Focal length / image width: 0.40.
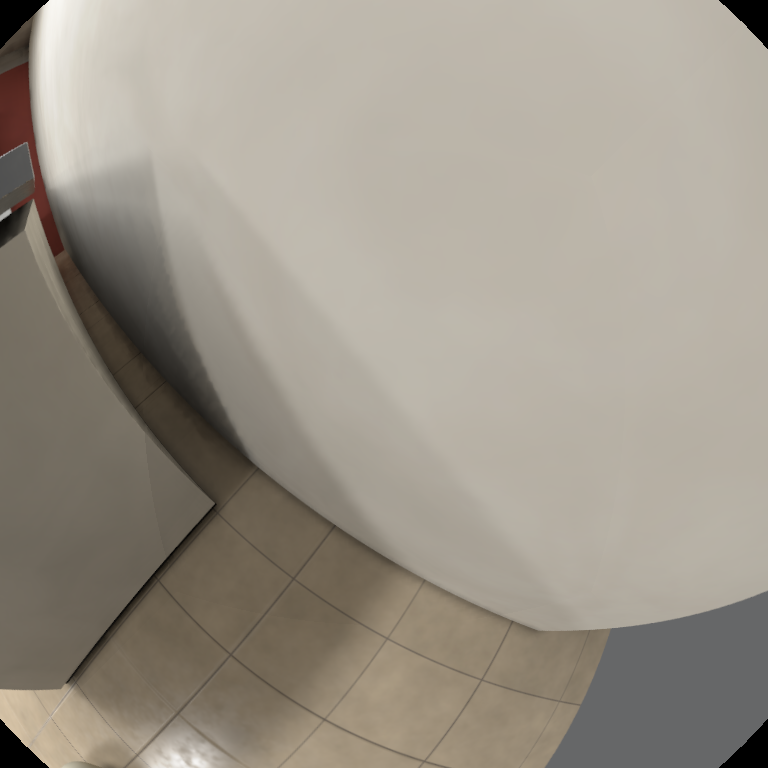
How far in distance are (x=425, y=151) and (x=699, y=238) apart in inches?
5.46

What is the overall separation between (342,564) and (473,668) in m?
0.483

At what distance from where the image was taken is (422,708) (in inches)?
18.42

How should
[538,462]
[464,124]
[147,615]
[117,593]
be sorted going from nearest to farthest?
[464,124] < [538,462] < [117,593] < [147,615]

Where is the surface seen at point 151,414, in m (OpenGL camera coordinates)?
(-0.893, -0.117, -0.941)

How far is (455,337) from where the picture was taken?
0.191m

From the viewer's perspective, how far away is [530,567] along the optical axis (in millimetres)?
349

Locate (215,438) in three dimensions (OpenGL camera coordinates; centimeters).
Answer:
(-57.3, -18.5, -92.7)

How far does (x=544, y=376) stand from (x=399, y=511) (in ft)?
1.146

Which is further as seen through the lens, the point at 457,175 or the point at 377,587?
the point at 377,587

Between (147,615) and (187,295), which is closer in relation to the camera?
(187,295)

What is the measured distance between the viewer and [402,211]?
0.501 feet

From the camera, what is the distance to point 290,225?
0.201m

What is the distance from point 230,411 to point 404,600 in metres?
0.658

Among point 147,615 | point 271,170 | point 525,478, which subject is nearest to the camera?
point 271,170

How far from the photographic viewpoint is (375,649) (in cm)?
58.2

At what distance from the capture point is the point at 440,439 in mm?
269

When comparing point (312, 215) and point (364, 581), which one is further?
point (364, 581)

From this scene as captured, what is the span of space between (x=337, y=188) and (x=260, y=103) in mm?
96

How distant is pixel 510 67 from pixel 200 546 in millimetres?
1046

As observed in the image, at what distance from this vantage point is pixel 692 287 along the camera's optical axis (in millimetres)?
86

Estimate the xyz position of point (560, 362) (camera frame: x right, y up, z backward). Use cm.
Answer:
(10.3, 1.2, -15.8)

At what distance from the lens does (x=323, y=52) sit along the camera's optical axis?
98 millimetres
